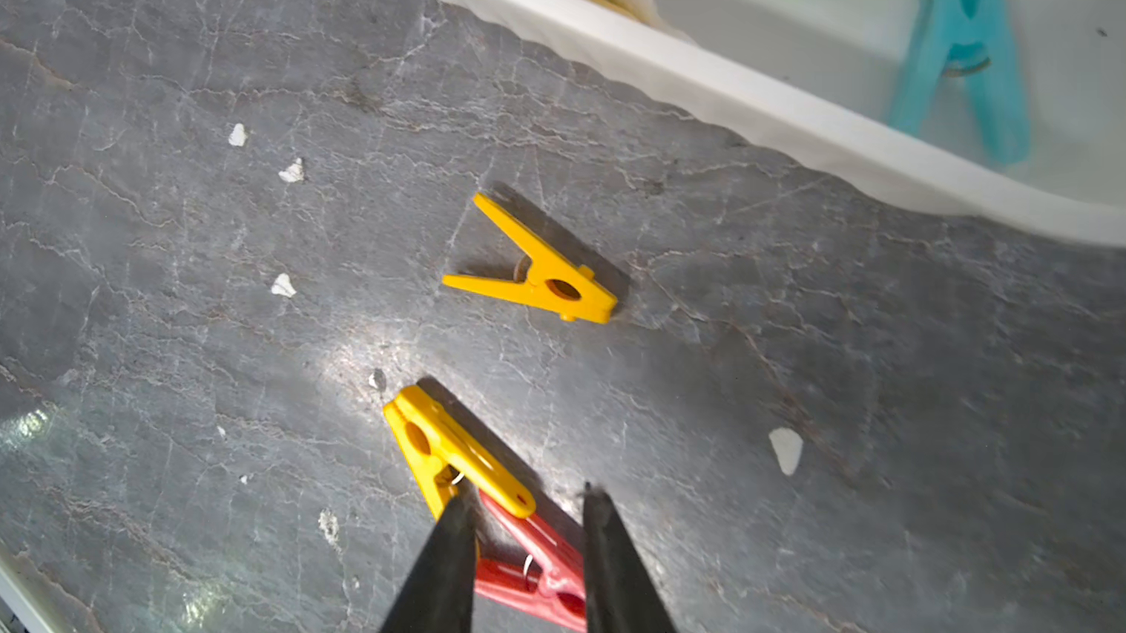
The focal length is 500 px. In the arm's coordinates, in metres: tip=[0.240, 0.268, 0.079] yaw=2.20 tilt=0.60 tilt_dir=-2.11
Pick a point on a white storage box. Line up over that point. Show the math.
White storage box: pixel (1108, 31)
Where the gripper would land: (575, 430)
Error right in the image ≈ 0.142 m
Error up in the image ≈ 0.107 m
Image right, in the arm's axes = (cos(yaw), sin(yaw)) = (cos(2.20), sin(2.20)) = (-0.589, 0.808)
Image up, in the arm's axes = (-sin(yaw), cos(yaw)) = (-0.808, -0.589)
Move = error right * image right + error up * image up = 0.142 * (-0.589, 0.808) + 0.107 * (-0.808, -0.589) = (-0.170, 0.052) m
Goal = tip + move = (0.240, 0.268) + (-0.170, 0.052) = (0.070, 0.320) m
Distance to move = sqrt((-0.170)^2 + 0.052^2) = 0.178 m
Lined up before the move (within 0.02 m)? 0.178 >= 0.02, so no
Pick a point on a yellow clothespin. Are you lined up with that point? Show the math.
Yellow clothespin: pixel (440, 449)
Where the gripper would land: (575, 430)
Error right in the image ≈ -0.041 m
Error up in the image ≈ -0.006 m
Image right, in the arm's axes = (cos(yaw), sin(yaw)) = (cos(2.20), sin(2.20)) = (-0.589, 0.808)
Image up, in the arm's axes = (-sin(yaw), cos(yaw)) = (-0.808, -0.589)
Move = error right * image right + error up * image up = -0.041 * (-0.589, 0.808) + (-0.006) * (-0.808, -0.589) = (0.029, -0.030) m
Goal = tip + move = (0.240, 0.268) + (0.029, -0.030) = (0.269, 0.238) m
Distance to move = sqrt(0.029^2 + (-0.030)^2) = 0.042 m
Lined up (within 0.02 m)? 0.042 >= 0.02, so no
